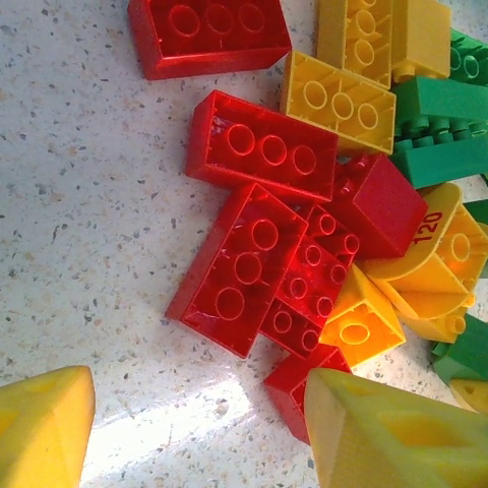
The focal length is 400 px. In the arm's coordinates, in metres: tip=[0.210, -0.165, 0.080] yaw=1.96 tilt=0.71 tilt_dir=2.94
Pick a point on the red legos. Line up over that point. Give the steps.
Red legos: pixel (239, 268)
Where the gripper would land: (123, 346)
Offset right in the image ≈ 0.044 m
Offset up in the image ≈ 0.031 m
Image right, in the arm's axes = (cos(yaw), sin(yaw)) = (cos(1.96), sin(1.96)) = (-0.379, 0.925)
Image up, in the arm's axes = (-sin(yaw), cos(yaw)) = (-0.925, -0.379)
Move = offset right · image right + offset up · image up = 0.044 · (-0.379, 0.925) + 0.031 · (-0.925, -0.379) = (-0.045, 0.029) m
Goal = tip + move = (0.210, -0.165) + (-0.045, 0.029) = (0.165, -0.136) m
Length of the move = √((-0.045)² + 0.029²) = 0.054 m
Lined up already (within 0.02 m)? 0.054 ≥ 0.02, so no
